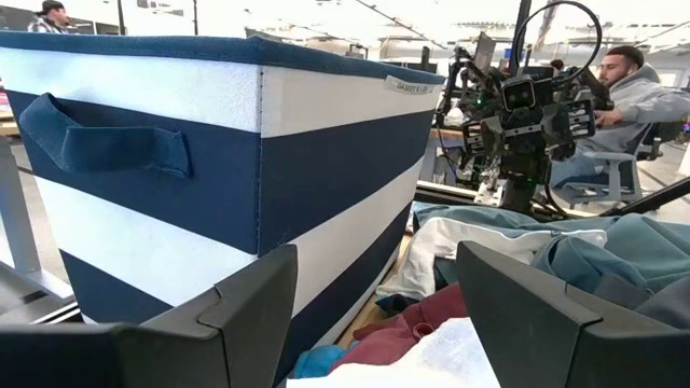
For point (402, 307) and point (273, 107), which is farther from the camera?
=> point (402, 307)
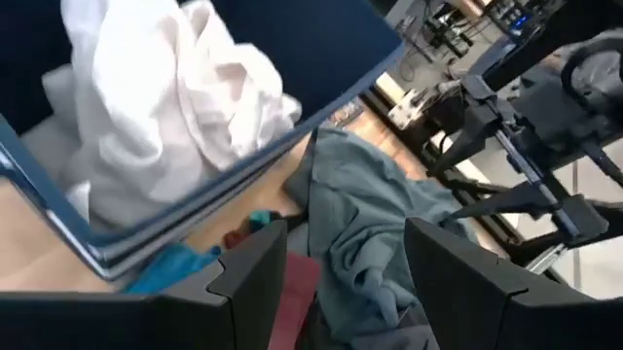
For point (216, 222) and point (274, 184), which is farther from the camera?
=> point (274, 184)
